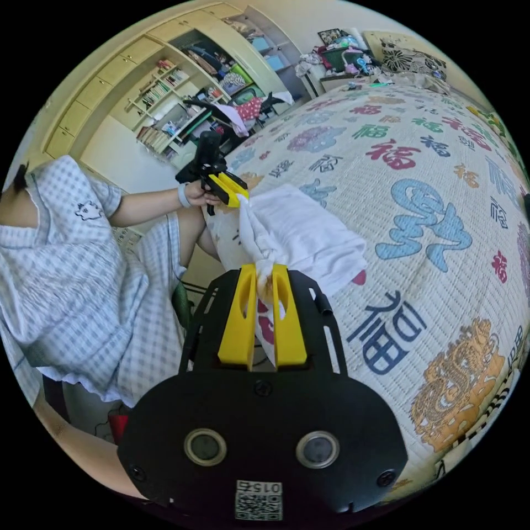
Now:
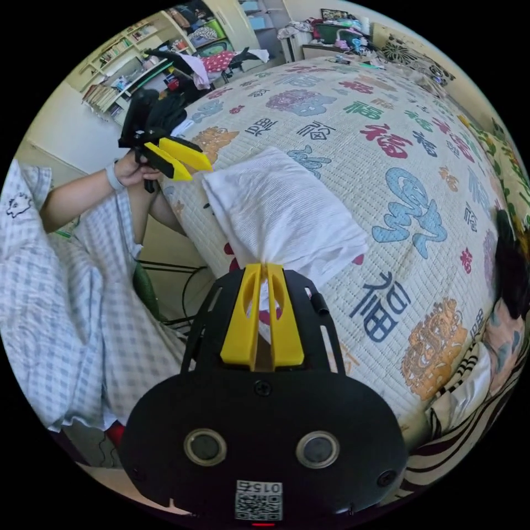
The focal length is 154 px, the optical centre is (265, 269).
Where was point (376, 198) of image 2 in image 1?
[380, 215]
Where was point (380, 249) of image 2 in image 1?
[386, 266]
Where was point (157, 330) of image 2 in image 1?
[177, 331]
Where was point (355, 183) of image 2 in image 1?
[359, 204]
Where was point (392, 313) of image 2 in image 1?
[400, 340]
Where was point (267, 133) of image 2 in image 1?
[285, 173]
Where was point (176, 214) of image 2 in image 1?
[215, 244]
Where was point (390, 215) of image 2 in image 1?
[397, 229]
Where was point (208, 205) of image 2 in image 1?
[236, 236]
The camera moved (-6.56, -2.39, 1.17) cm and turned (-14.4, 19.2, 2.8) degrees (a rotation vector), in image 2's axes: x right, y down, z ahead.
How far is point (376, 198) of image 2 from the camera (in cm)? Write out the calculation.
Match in image 1: (380, 215)
Lens distortion: too large to triangulate
Estimated depth ≈ 17.2 cm
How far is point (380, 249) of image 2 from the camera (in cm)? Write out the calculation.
Match in image 1: (386, 266)
Lens distortion: too large to triangulate
Estimated depth ≈ 16.6 cm
